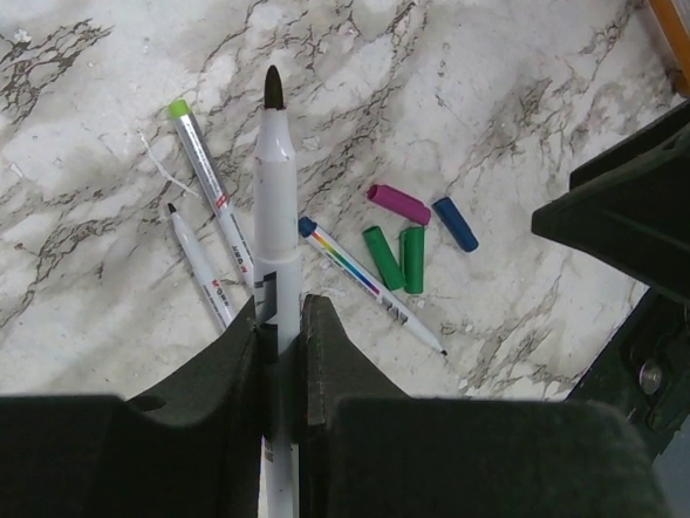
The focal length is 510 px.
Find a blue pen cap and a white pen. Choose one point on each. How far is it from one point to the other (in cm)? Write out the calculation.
Blue pen cap: at (444, 208), depth ~ 32.3 cm
White pen: at (216, 298), depth ~ 25.5 cm
Difference in the image plane ~ 14.1 cm
Depth difference = 32.3 - 25.5 = 6.8 cm
Distance = sqrt(difference in the image plane**2 + depth difference**2) = sqrt(14.1**2 + 6.8**2) = 15.7 cm
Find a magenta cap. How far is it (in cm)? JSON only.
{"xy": [386, 196], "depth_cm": 30.0}
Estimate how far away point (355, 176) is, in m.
0.30
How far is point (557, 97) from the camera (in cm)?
38.0
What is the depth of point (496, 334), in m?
0.36
